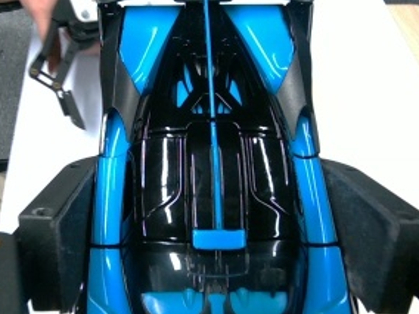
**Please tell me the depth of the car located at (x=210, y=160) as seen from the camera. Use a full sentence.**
The image puts the car located at (x=210, y=160) at a depth of 0.083 m.

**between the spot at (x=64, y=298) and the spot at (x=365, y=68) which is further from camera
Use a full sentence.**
Ranking the spot at (x=64, y=298) and the spot at (x=365, y=68) by depth, the farther comes out as the spot at (x=365, y=68).

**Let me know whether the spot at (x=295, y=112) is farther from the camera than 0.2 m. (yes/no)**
no

